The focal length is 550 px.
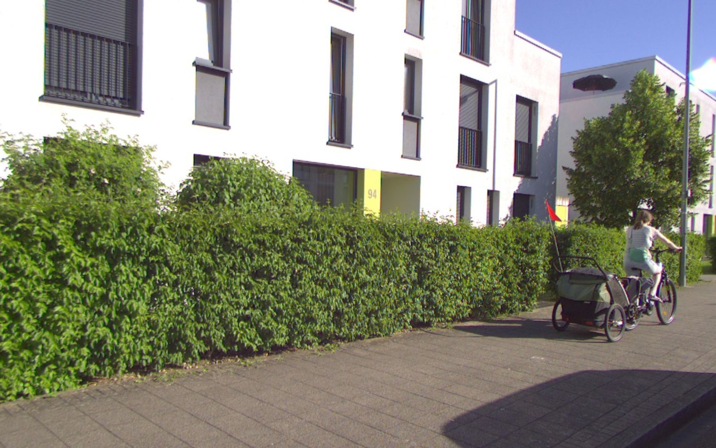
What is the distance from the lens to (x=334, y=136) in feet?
38.4

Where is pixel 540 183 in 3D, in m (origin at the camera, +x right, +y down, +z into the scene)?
(5.70, -1.23, 18.09)

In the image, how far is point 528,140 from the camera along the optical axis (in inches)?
711

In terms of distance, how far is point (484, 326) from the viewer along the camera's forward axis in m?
8.01

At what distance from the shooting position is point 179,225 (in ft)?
16.3

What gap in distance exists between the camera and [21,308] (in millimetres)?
3914

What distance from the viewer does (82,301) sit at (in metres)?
4.32

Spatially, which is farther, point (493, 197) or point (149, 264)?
point (493, 197)

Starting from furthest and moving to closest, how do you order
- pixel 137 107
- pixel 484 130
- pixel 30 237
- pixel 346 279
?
pixel 484 130
pixel 137 107
pixel 346 279
pixel 30 237

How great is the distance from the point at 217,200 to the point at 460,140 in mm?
9888

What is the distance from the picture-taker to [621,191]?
17.9m

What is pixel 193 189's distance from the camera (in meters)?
6.48

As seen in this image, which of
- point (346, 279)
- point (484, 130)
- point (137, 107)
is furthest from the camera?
point (484, 130)

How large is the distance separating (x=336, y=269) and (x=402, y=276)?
1288 mm

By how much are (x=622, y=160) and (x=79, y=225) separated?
1668 cm

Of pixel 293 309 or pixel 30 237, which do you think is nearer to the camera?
pixel 30 237

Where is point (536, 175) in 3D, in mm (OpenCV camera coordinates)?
(5526, -1440, 17859)

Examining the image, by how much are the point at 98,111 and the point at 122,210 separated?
12.5 ft

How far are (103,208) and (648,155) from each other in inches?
682

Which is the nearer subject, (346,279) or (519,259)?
(346,279)

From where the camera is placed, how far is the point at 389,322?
23.2ft

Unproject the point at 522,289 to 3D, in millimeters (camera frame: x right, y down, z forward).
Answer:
(2769, 1081, 9664)

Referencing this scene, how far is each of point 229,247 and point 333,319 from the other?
5.68 feet
